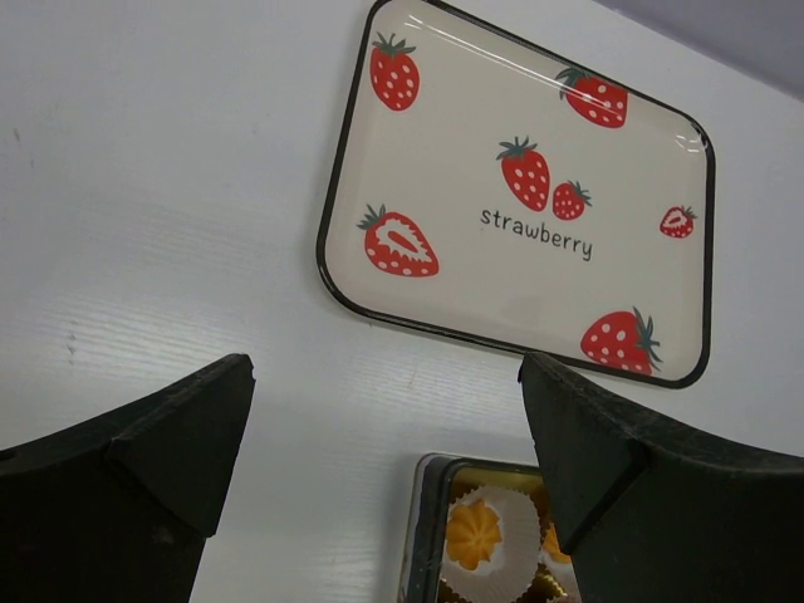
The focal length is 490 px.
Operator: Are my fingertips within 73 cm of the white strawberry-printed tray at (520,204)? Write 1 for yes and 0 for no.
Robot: 1
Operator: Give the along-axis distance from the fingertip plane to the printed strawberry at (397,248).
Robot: The printed strawberry at (397,248): 17.9 cm.
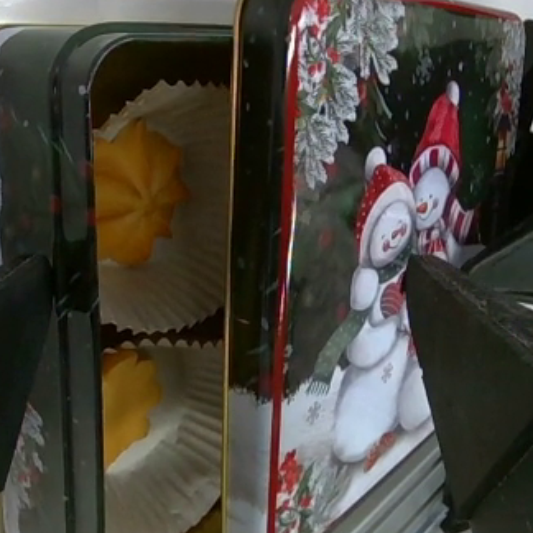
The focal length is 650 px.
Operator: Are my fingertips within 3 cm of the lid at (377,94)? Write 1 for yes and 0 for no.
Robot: 0
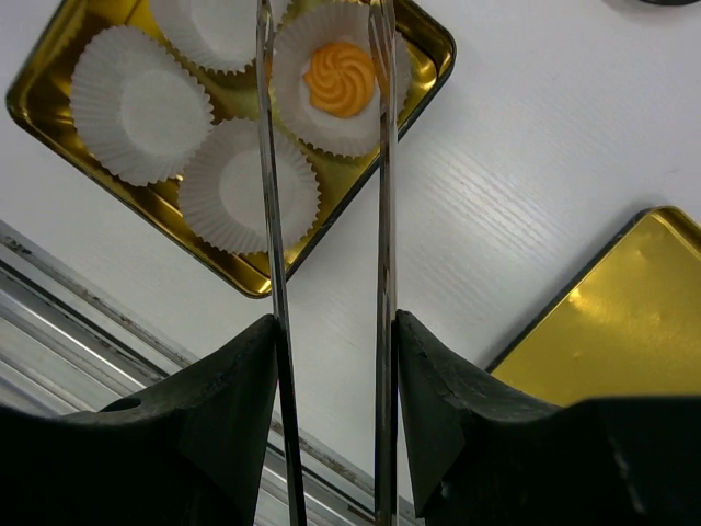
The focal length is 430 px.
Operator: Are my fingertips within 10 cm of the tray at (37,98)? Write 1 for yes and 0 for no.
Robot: 0
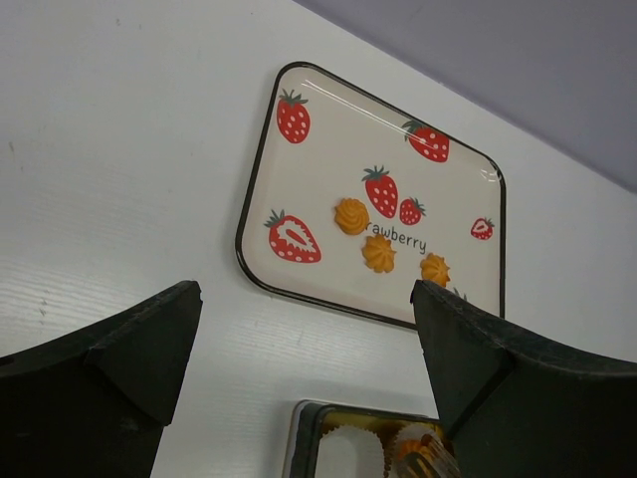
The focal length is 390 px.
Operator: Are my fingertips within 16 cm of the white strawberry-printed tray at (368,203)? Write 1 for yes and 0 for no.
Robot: 0
